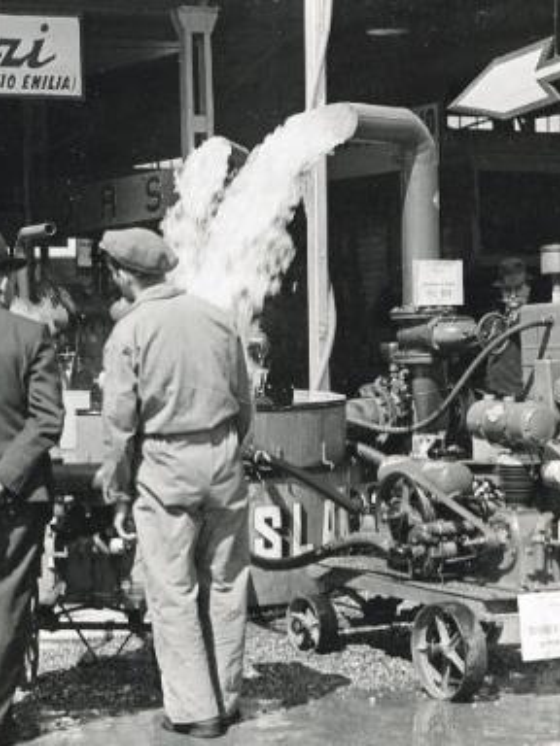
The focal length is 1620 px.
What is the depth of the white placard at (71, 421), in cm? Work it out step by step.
Edge pixels: (77, 389), (73, 449)
Real size ≈ 35.8 cm
Size in pixels = √((77 − 73)² + (449 − 389)²) = 60 px
Depth = focal length × real size ÷ size in pixels = 1620 × 35.8 ÷ 60 = 966.6 cm
